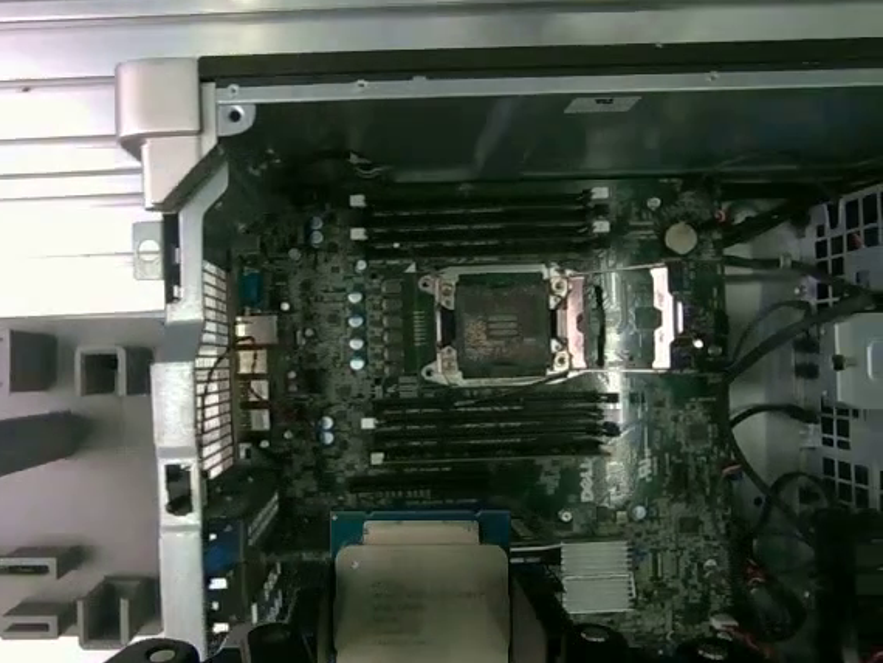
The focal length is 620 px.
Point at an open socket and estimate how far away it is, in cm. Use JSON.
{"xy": [496, 324], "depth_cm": 38.3}
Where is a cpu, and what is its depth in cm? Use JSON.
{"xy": [419, 617], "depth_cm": 14.5}
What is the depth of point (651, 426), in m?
0.39
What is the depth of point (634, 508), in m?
0.38
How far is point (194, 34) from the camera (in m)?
0.41
